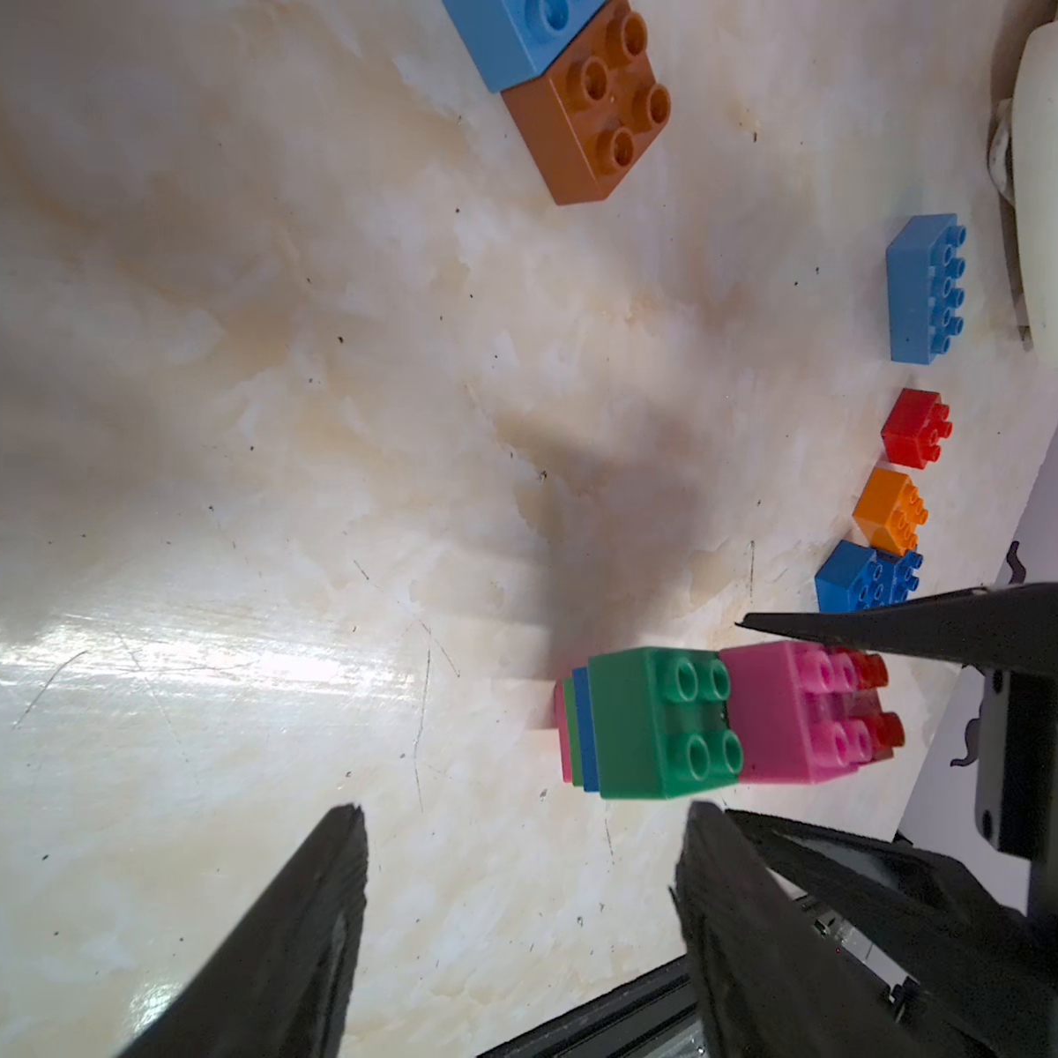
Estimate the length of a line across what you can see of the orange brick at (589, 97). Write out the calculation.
True span ≈ 2.9 cm
Edge pixels: (556, 59), (639, 157)
Span in pixels = sqrt((639 - 556)^2 + (157 - 59)^2) = 128 px
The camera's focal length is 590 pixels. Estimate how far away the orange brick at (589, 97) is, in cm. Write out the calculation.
Distance from the camera = focal length * true span / span in pixels = 590 * 2.9 / 128 = 13.4 cm
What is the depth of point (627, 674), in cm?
14.4
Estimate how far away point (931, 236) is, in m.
0.283
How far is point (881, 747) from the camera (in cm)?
16.3
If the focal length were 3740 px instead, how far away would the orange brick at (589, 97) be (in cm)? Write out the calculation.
Distance from the camera = focal length * true span / span in pixels = 3740 * 2.9 / 128 = 84.7 cm
